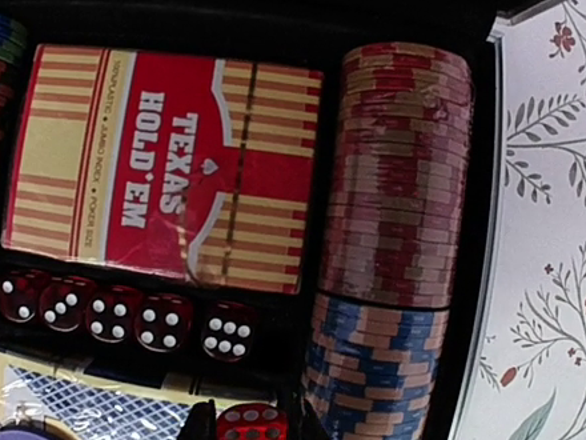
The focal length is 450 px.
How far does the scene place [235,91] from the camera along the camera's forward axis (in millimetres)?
124

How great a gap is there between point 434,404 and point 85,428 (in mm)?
106

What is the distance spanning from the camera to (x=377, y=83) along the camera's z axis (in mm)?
114

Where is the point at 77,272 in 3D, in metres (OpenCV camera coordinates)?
(-0.066, 0.017, 0.129)

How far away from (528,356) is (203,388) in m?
0.13

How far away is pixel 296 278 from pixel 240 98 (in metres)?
0.05

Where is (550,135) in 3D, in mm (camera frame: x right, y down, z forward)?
(105, -32, 162)

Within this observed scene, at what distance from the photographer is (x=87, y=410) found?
0.12 meters

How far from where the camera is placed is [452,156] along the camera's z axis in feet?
0.37

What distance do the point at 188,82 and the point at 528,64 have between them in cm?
13.4

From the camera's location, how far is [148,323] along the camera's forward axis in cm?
12.8

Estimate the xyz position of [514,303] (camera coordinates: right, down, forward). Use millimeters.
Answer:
(86, 33, 160)

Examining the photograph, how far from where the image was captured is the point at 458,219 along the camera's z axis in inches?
4.62

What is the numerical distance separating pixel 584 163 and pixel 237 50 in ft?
0.48

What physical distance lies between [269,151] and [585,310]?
149mm

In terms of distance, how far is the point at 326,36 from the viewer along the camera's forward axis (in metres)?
0.12

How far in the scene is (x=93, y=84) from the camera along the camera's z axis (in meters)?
0.12

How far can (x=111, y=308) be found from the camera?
0.413ft
